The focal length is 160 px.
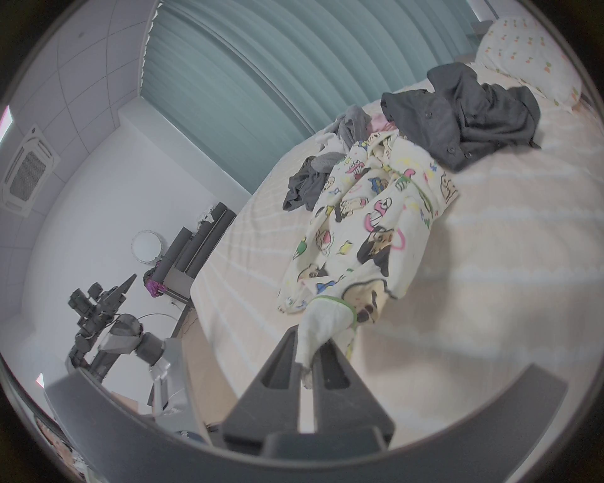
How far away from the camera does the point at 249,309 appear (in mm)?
349

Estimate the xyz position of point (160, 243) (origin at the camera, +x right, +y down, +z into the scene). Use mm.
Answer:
(-2119, 32, 1957)

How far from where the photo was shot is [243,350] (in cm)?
28.0

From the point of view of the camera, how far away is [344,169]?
303mm

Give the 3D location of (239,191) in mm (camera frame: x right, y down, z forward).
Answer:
(-1051, -841, 2575)

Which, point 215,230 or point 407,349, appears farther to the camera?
point 215,230

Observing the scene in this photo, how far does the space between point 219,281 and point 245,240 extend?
196 millimetres

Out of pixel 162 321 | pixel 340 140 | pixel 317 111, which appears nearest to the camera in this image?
pixel 340 140

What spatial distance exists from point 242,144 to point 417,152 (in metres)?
2.164

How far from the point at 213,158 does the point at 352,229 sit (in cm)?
280.6

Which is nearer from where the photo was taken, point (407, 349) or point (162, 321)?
point (407, 349)

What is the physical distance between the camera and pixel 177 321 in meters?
2.014

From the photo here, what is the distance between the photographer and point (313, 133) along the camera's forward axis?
1372mm

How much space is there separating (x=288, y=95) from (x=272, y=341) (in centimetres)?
168.6

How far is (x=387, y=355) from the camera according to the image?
13.3 cm

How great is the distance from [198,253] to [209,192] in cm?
96.1

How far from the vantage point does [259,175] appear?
2.210 meters

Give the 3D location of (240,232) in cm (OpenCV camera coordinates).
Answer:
(-31.5, -4.6, 79.8)

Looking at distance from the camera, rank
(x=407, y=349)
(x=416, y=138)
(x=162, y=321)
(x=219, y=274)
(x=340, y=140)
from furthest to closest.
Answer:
(x=162, y=321) → (x=219, y=274) → (x=340, y=140) → (x=416, y=138) → (x=407, y=349)

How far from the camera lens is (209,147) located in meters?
2.035

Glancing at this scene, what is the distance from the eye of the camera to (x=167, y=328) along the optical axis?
189.8 centimetres

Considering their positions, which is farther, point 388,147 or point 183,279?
point 183,279

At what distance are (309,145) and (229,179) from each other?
6.391 feet
